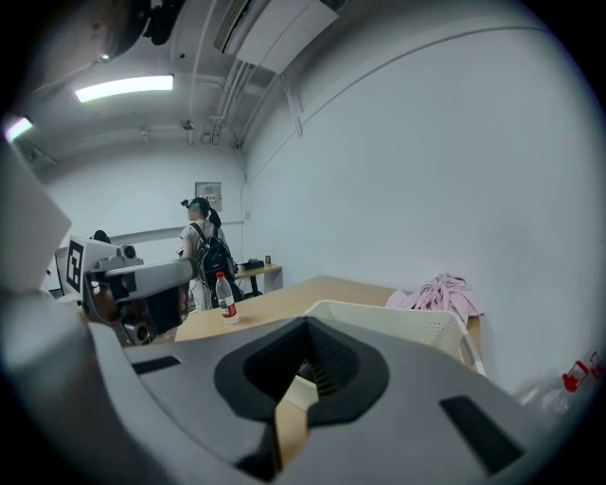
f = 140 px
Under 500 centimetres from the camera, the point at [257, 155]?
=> yes
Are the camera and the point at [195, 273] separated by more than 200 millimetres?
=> no
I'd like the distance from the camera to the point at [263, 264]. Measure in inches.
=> 77 inches
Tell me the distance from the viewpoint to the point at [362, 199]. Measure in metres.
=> 0.85 metres
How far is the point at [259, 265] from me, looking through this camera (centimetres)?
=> 192 centimetres
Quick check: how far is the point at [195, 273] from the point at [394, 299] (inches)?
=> 28 inches
